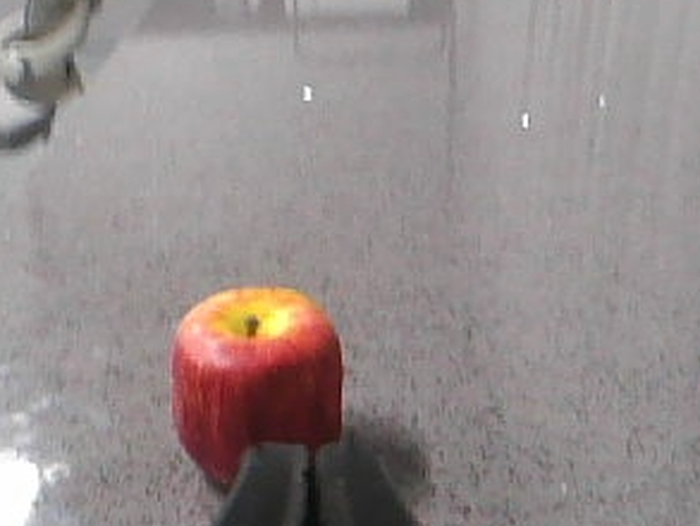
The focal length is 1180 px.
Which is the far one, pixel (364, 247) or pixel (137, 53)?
Pixel (137, 53).
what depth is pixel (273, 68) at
101.0 centimeters.
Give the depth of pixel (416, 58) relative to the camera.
102.8 centimeters.
